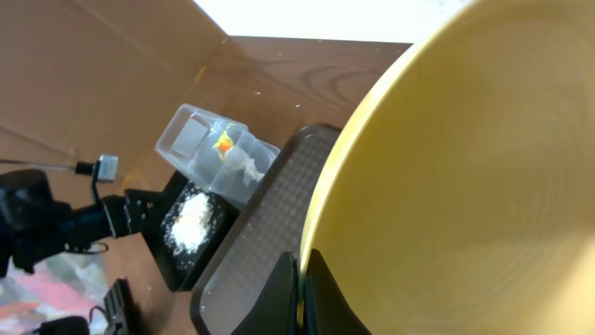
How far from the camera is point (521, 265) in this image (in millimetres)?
146

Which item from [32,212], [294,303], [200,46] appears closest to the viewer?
[294,303]

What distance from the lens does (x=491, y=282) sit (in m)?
0.145

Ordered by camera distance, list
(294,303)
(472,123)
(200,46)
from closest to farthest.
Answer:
(294,303) < (472,123) < (200,46)

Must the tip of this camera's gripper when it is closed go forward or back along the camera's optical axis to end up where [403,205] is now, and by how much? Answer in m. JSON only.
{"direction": "forward", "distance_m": 0.027}

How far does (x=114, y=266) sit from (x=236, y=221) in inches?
19.15

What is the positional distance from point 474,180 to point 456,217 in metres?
0.018

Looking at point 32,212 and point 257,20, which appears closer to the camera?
point 32,212

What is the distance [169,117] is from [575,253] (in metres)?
1.070

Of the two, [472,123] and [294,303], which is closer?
[294,303]

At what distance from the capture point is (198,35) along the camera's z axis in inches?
39.42

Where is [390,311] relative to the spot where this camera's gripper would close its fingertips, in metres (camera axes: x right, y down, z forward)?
(0.042, 0.028, 0.036)

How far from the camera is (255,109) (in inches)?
28.59

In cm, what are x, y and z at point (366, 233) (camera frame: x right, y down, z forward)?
(2.8, 2.6, 11.6)

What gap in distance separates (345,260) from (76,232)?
1.520 feet

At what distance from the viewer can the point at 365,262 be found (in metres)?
0.120

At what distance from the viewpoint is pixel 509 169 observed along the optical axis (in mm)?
134

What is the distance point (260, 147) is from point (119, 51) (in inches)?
25.13

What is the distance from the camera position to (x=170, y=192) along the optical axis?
755 millimetres

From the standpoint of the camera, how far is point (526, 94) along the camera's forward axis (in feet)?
0.398

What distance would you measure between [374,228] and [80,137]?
103.7 centimetres

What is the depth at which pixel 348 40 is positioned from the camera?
62.1 cm

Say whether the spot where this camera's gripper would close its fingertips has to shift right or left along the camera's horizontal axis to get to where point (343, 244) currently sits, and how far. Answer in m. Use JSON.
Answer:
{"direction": "right", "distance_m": 0.018}

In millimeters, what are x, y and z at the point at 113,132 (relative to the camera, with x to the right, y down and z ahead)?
(-570, -106, 946)

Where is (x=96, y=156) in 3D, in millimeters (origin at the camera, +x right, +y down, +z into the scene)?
(-621, -29, 937)

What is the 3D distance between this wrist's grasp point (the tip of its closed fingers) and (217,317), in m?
0.480

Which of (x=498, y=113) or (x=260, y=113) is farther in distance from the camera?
(x=260, y=113)
